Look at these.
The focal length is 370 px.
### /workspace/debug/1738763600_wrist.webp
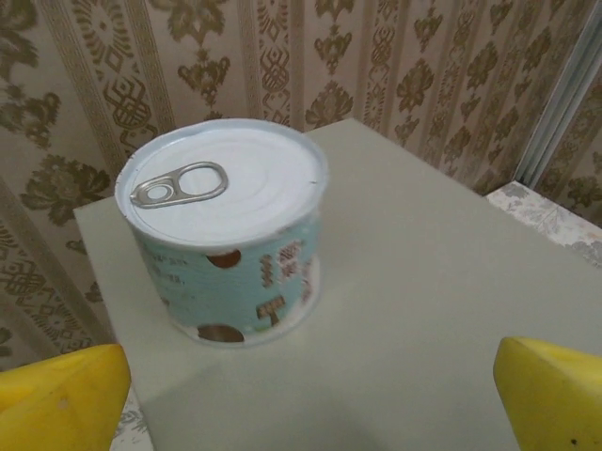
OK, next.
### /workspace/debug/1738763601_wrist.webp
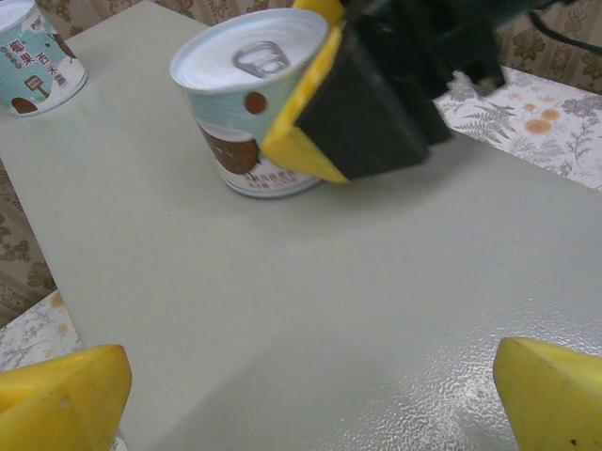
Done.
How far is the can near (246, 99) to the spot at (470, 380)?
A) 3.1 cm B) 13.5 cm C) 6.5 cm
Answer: B
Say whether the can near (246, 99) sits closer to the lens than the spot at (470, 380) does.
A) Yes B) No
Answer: B
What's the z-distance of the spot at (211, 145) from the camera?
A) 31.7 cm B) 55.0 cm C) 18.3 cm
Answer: C
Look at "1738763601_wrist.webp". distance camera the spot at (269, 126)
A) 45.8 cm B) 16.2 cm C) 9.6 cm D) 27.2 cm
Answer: B
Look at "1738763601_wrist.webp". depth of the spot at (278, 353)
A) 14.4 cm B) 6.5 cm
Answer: A
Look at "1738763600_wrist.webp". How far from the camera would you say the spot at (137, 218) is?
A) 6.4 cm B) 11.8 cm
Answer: B
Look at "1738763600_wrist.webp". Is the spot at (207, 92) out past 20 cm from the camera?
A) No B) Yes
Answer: B
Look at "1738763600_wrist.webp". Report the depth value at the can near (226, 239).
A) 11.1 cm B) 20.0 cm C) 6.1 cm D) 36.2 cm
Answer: A
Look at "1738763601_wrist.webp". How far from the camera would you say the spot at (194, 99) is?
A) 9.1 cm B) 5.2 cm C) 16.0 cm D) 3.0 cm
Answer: C
